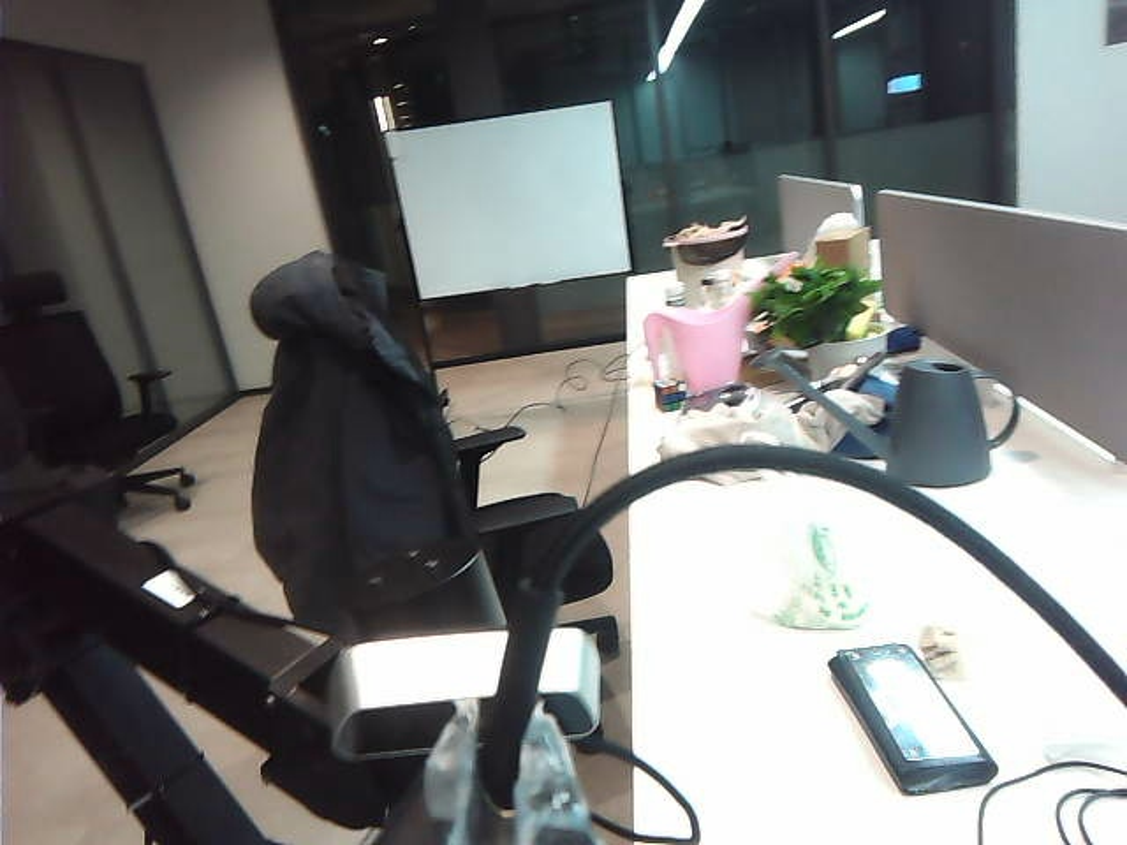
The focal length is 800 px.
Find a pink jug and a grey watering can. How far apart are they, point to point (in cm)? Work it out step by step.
Pink jug: pixel (707, 335), depth ≈ 158.8 cm
Grey watering can: pixel (937, 444), depth ≈ 117.5 cm
Difference in the image plane ≈ 33.6 cm
Depth difference = 158.8 - 117.5 = 41.3 cm
Straight-line distance = sqrt(difference in the image plane^2 + depth difference^2) = sqrt(33.6^2 + 41.3^2) = 53.2 cm
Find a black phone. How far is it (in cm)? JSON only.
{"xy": [928, 749], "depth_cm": 67.5}
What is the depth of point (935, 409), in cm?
117.2
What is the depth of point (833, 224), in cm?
216.9
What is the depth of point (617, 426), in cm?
376.2
